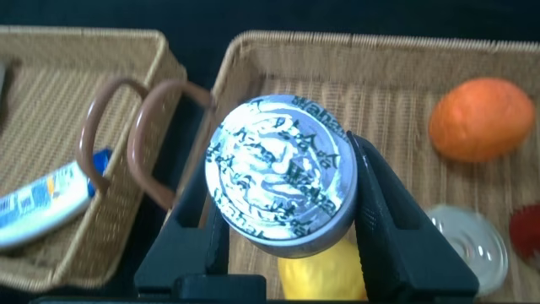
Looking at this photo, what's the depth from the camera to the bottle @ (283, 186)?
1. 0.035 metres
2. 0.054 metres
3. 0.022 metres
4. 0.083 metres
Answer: 4.
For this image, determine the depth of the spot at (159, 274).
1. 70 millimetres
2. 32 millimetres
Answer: 1.
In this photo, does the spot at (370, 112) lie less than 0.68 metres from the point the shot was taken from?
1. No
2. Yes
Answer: 2.
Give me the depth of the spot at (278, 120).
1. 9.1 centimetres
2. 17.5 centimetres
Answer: 1.
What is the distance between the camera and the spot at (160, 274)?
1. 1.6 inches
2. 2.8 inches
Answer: 2.
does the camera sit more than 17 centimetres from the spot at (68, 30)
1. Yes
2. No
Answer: 1.
